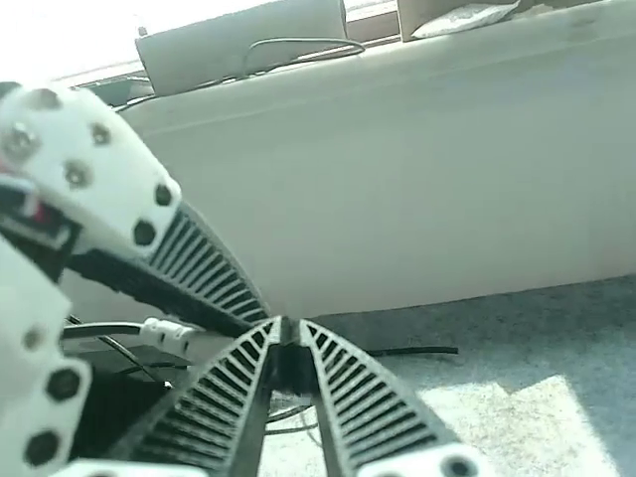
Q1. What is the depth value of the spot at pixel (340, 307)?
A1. 55.7 centimetres

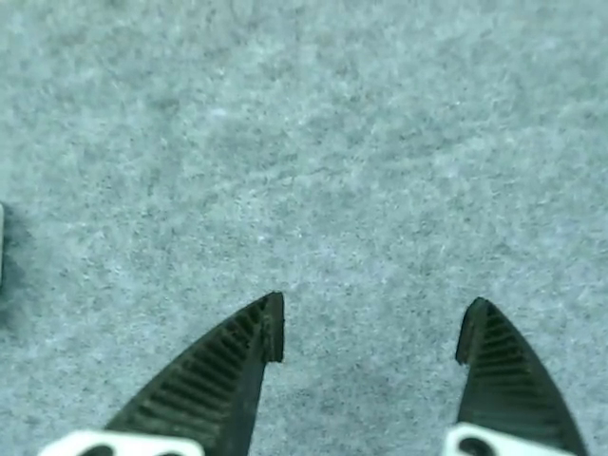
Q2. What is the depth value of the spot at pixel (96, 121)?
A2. 15.3 centimetres

